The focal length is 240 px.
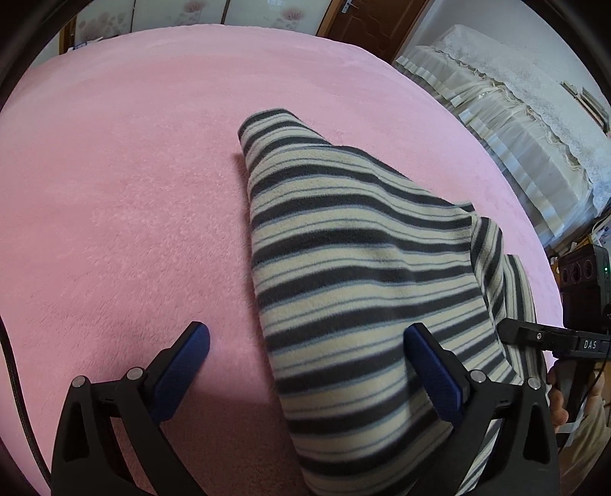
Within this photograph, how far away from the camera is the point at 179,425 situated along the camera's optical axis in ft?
0.24

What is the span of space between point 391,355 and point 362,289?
0.099ft

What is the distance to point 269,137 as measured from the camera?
4.93 inches

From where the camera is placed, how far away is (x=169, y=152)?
0.13 meters

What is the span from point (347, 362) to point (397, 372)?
0.080 ft

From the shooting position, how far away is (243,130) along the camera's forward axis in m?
0.14

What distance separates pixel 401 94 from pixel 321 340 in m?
0.58

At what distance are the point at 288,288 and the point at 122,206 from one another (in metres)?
0.11

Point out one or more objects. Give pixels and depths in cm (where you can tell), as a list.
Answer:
- lace-edged cream cover [515,133]
- pink blanket [126,198]: 10.8 cm
- brown door [363,19]

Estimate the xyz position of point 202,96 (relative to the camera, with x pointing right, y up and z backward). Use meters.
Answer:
(-0.106, 0.170, -0.185)

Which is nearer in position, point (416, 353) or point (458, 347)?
point (416, 353)

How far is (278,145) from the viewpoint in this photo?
4.75 inches

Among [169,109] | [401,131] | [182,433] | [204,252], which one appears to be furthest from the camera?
[401,131]

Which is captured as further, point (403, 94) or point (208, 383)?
point (403, 94)

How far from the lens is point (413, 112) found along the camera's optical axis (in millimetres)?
354

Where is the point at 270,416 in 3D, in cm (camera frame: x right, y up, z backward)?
(-1.5, -7.2, -9.0)

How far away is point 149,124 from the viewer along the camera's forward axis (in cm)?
14.5

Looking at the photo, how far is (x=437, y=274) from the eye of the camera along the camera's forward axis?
13.4 centimetres
